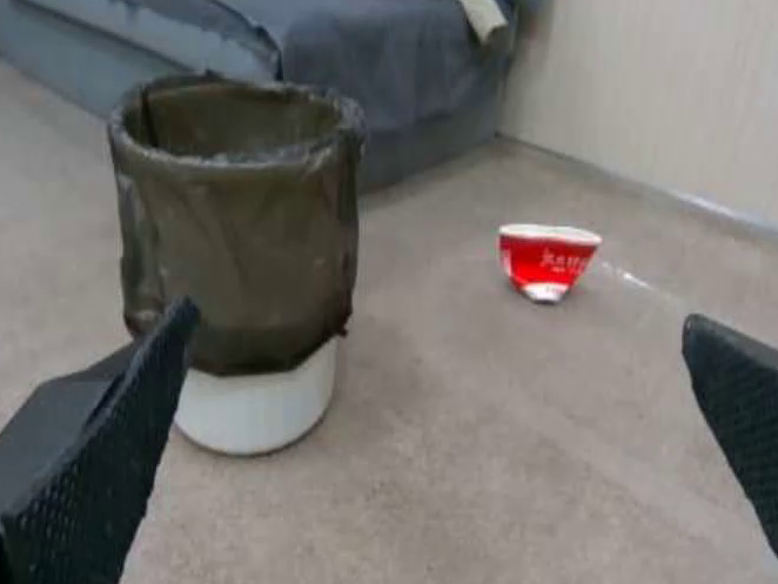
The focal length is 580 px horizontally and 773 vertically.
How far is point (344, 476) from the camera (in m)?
0.614
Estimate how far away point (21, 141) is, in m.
1.294
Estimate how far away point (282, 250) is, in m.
0.536
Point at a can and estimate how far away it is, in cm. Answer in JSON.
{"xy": [237, 248], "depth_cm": 51.9}
